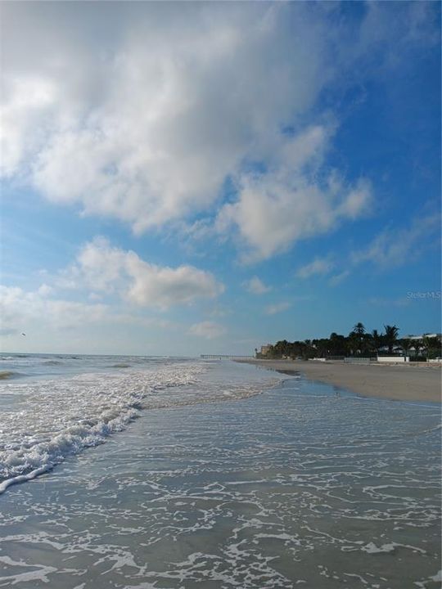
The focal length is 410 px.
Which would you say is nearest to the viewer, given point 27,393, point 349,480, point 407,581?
point 407,581

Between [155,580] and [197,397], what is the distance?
1700 cm

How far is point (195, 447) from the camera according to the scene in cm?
982

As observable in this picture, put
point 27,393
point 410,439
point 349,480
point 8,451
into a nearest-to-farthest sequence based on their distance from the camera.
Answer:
point 349,480 → point 8,451 → point 410,439 → point 27,393

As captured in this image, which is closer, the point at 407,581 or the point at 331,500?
the point at 407,581

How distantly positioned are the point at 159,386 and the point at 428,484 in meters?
21.2

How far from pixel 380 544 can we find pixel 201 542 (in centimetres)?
211

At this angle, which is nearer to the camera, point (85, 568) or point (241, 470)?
point (85, 568)

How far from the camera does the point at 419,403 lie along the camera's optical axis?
1914 centimetres

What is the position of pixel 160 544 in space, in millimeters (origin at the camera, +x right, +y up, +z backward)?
(-709, -2947, -4883)

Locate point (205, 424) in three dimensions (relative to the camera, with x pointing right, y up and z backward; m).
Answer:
(-0.47, -4.07, -12.98)

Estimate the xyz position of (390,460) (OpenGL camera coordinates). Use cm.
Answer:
(360, -353, -877)

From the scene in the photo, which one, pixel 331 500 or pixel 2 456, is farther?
pixel 2 456

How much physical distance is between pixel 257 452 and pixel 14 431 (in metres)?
6.68

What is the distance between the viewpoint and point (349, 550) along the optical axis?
4.73m

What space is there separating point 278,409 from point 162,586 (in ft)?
43.0

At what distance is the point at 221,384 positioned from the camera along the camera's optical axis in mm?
29828

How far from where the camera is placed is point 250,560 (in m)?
4.50

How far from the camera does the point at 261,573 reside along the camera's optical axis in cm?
424

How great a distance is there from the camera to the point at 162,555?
15.2 ft

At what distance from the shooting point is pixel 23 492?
6805 millimetres

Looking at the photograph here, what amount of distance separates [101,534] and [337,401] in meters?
16.5

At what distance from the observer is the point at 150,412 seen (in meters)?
15.9
